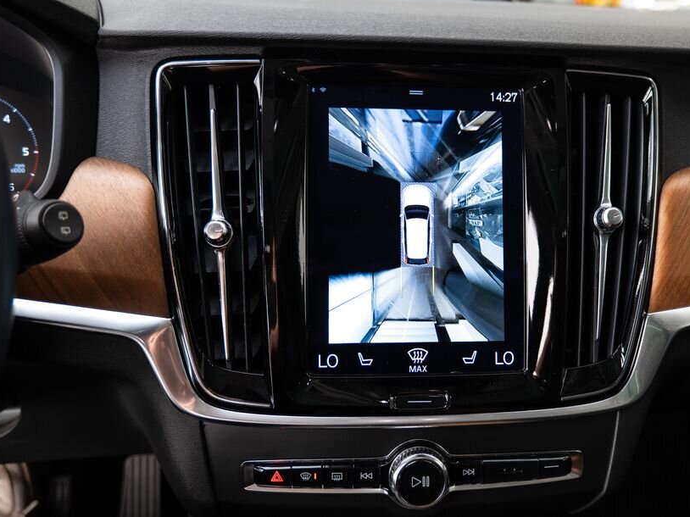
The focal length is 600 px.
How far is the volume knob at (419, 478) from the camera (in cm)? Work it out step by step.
Endpoints: (417, 447), (417, 509)
Actual size ~ 3.8 cm
Size in the image = 509 - 447 = 62 px
Depth = focal length * actual size / size in the image = 600 * 3.8 / 62 = 36.8 cm
